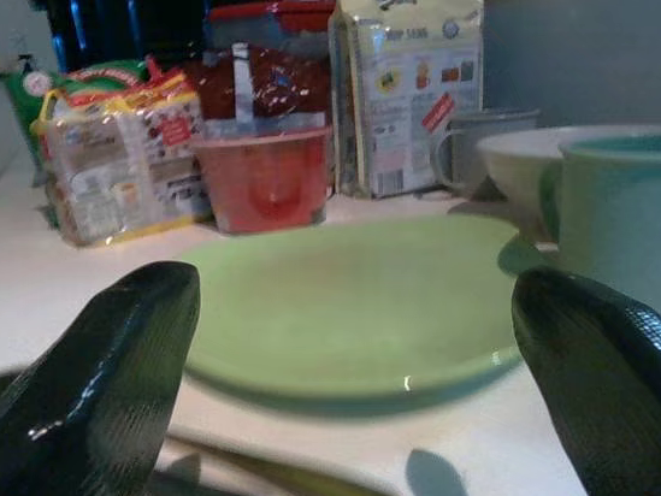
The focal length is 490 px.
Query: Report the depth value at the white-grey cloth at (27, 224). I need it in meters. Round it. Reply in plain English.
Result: I don't see a white-grey cloth.
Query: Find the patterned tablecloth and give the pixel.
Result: No patterned tablecloth in view, so I can't say.
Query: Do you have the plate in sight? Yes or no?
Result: Yes.
